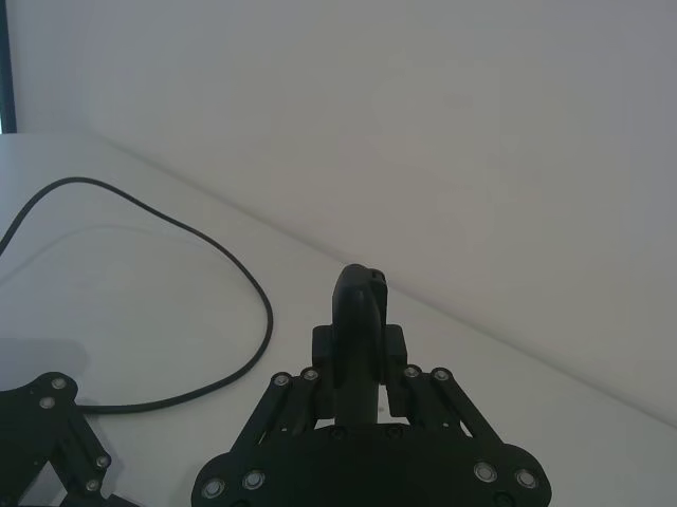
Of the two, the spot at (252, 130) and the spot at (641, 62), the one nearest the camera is the spot at (641, 62).
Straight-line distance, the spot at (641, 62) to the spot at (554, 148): 81 millimetres.
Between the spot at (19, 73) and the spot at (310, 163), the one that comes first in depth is the spot at (310, 163).
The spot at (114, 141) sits 614 millimetres from the camera.
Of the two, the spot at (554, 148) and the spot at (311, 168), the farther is the spot at (311, 168).
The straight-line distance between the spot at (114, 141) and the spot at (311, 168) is 340 millimetres.
